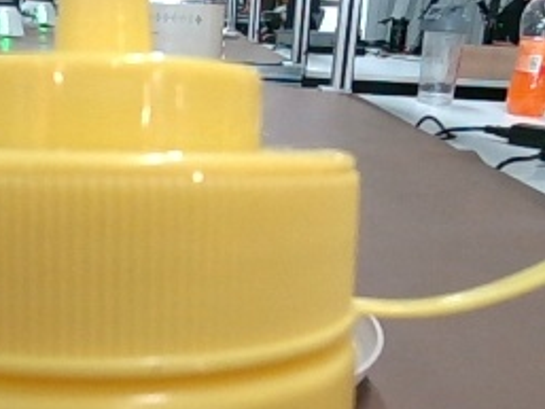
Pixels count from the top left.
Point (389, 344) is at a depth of 47.8 cm.
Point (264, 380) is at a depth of 8.6 cm.
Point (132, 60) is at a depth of 8.5 cm.
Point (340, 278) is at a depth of 9.5 cm.
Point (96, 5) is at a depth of 9.4 cm.
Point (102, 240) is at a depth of 7.8 cm.
